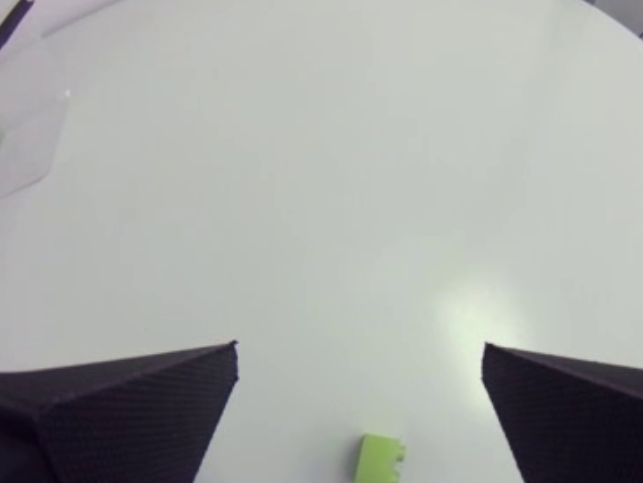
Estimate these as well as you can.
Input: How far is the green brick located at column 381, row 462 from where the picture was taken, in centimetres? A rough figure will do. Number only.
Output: 19
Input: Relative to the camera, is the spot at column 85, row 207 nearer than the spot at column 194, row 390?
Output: No
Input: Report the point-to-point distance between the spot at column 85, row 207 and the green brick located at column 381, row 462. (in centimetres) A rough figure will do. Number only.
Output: 33
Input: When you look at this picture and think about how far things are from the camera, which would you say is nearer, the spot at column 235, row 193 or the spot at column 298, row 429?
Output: spot at column 298, row 429
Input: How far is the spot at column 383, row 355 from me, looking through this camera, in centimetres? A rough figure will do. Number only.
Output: 24
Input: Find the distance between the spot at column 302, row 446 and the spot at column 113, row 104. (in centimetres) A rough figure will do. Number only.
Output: 41
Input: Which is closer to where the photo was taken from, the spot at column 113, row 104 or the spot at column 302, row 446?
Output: spot at column 302, row 446
